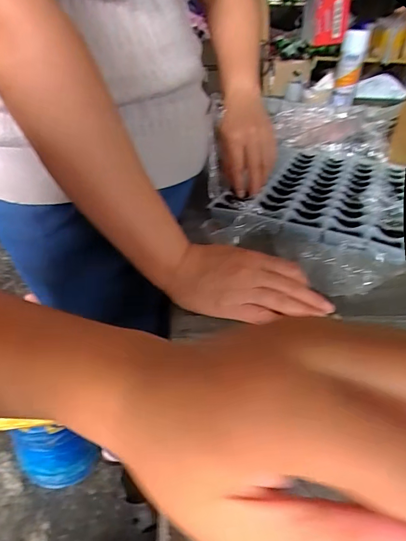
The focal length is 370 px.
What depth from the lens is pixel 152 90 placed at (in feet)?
1.216

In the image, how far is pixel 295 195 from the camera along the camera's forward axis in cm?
49.9

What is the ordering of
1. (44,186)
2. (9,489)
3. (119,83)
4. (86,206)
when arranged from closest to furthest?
(86,206) < (119,83) < (44,186) < (9,489)

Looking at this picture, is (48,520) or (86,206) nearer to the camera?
(86,206)

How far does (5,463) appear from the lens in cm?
96.7

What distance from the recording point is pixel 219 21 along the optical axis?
535 millimetres

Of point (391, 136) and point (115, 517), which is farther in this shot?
point (115, 517)

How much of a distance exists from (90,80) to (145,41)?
0.139 m

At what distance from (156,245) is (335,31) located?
242.3 centimetres

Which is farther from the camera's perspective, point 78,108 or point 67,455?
point 67,455

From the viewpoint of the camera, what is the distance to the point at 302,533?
9.8 cm

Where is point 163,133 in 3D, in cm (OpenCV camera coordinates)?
(-4.3, -15.0, 40.4)

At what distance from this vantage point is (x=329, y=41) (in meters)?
2.177

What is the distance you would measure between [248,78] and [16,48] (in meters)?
0.309

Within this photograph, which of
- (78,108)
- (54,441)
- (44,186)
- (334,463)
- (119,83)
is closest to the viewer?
(334,463)

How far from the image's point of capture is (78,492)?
3.036 feet

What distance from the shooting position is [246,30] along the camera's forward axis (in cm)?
54.4

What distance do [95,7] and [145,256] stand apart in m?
0.228

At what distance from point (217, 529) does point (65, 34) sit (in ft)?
0.956

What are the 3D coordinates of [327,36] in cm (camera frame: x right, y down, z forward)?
(72.5, -136.4, 215.5)

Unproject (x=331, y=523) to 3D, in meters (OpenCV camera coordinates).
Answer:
(0.034, 0.067, 0.098)

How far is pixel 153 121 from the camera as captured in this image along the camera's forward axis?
0.388 m

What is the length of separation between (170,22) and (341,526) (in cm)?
44.5
